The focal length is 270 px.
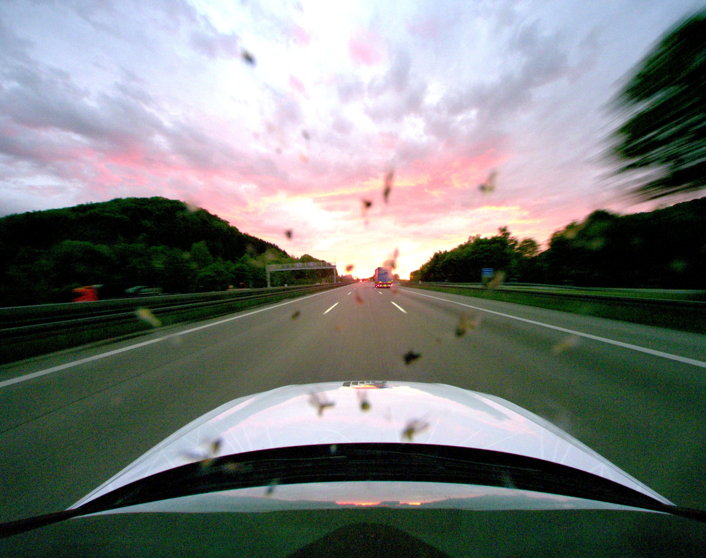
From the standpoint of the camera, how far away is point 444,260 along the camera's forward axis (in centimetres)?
7458

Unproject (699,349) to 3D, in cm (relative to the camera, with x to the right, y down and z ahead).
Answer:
(697, 140, 521)

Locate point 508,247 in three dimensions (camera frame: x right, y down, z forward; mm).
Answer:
(33490, -6593, 57110)

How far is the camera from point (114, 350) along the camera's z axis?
660cm

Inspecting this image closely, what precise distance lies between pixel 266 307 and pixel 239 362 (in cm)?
1199

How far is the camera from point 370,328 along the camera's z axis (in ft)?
28.0

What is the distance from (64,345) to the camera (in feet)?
24.1

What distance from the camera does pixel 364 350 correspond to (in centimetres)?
594

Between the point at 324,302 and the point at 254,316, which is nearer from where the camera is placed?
the point at 254,316

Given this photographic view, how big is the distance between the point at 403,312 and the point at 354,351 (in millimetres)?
7148

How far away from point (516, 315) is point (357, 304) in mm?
9456

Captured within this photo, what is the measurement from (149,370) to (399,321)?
7.26 m

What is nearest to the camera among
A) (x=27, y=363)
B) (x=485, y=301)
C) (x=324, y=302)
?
(x=27, y=363)

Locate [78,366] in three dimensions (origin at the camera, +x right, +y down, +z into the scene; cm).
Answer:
(-525, 165, 536)

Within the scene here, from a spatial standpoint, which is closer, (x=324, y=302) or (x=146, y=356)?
(x=146, y=356)

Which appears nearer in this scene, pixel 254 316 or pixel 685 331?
pixel 685 331

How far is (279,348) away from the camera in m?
6.25

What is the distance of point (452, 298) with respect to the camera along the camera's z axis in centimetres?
2118

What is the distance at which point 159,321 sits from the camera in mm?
10963

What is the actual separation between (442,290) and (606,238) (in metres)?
28.0

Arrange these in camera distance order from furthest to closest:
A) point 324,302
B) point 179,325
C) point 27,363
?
point 324,302
point 179,325
point 27,363

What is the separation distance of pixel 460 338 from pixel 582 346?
2486 mm

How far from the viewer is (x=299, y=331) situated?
8.26 metres
